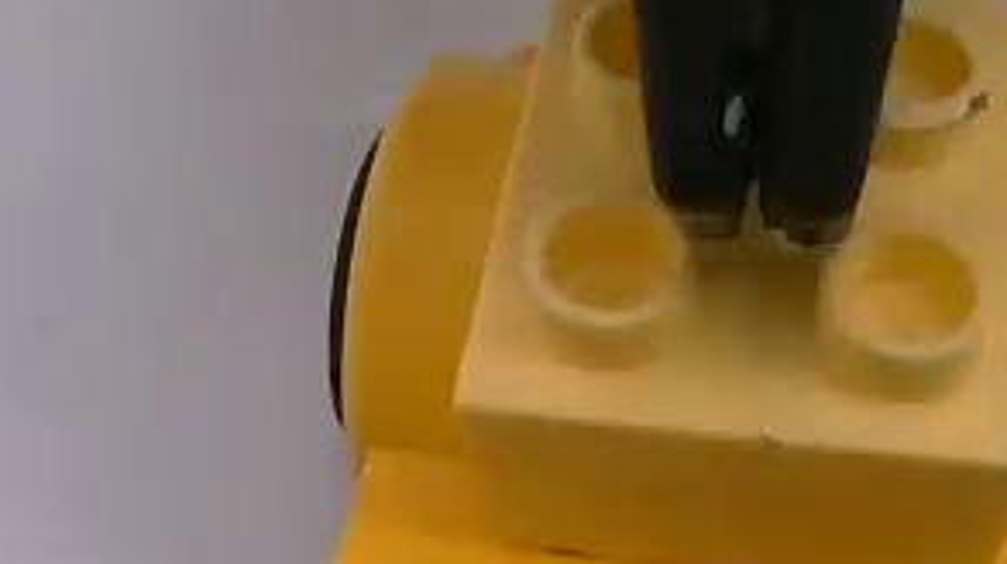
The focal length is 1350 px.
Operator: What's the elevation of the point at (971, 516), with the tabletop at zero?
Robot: ~1.3in.
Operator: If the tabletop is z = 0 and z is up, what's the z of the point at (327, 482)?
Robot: ~0.0in.
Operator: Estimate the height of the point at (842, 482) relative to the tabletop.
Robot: ~1.4in.
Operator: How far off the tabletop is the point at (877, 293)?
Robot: ~1.6in.
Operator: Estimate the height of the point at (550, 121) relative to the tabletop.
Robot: ~1.7in.
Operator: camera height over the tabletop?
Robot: ~4.0in.
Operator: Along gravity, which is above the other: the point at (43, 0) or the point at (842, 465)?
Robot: The point at (842, 465).
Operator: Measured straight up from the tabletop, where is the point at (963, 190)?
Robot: ~1.6in.
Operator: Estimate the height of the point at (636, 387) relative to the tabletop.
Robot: ~1.5in.
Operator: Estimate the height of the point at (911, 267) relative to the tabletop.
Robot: ~1.6in.
